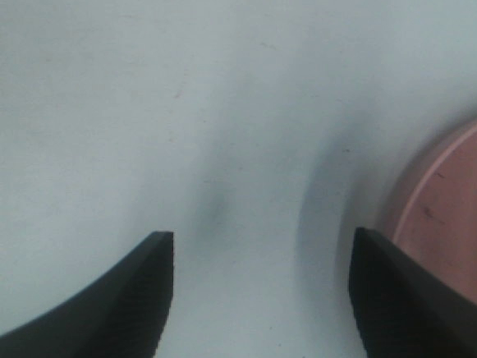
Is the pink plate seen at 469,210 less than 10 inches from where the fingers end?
yes
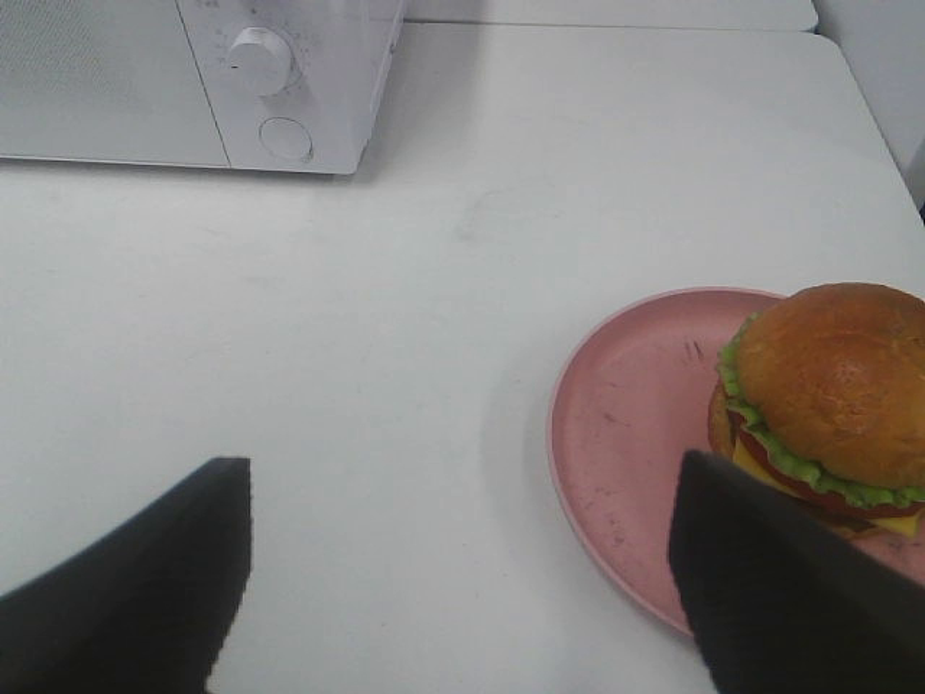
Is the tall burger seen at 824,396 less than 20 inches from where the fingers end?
yes
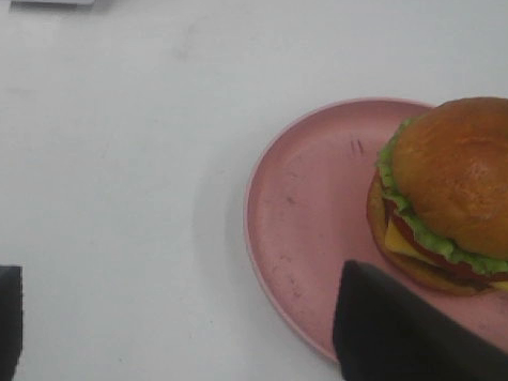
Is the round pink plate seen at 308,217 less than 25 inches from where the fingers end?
yes
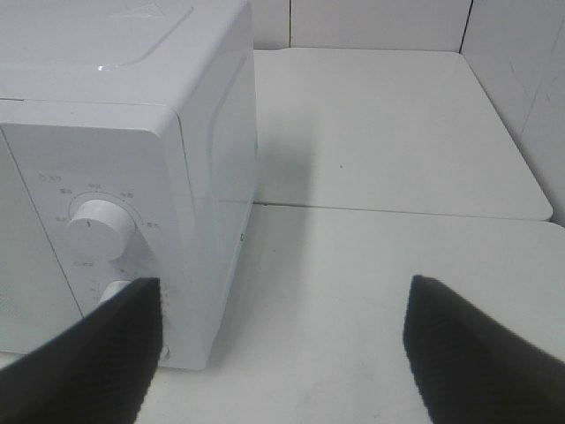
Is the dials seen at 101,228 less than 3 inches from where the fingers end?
no
